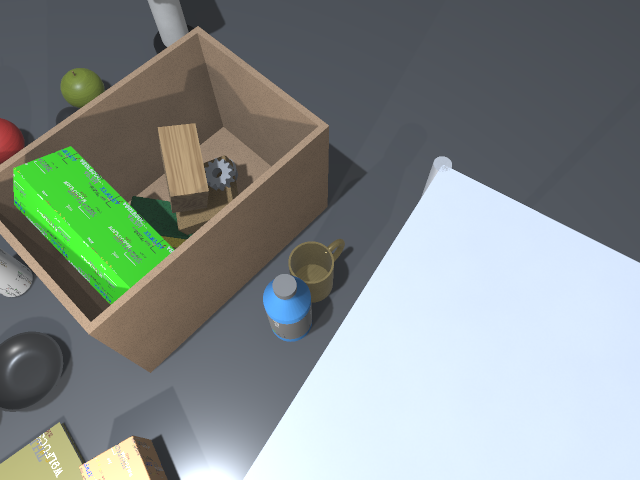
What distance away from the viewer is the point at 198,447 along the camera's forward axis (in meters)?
0.71

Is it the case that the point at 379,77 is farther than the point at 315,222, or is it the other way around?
the point at 379,77

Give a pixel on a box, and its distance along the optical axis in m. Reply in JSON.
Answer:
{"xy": [88, 222], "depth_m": 0.600}

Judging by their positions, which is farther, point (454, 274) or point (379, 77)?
point (379, 77)

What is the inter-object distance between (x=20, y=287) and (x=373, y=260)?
54.8cm

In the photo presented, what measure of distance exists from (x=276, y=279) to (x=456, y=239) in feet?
1.39

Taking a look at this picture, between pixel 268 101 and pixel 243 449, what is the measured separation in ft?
1.59

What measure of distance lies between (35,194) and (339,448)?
0.54 metres

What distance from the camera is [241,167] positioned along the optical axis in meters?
0.90

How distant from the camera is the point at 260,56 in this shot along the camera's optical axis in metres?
1.01

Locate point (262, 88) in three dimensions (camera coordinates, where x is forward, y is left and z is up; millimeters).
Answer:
(713, 80, 210)

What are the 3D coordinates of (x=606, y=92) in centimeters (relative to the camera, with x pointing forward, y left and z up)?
(97.2, -54.1, 27.8)

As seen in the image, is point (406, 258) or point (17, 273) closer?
point (406, 258)

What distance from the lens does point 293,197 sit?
734 millimetres

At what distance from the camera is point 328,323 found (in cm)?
78.4

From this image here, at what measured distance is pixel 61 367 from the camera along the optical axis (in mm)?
734

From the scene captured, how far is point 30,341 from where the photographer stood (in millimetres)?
762

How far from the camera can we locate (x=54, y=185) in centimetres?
60.8

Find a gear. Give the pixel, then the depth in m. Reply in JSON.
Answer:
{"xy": [223, 178], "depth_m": 0.747}
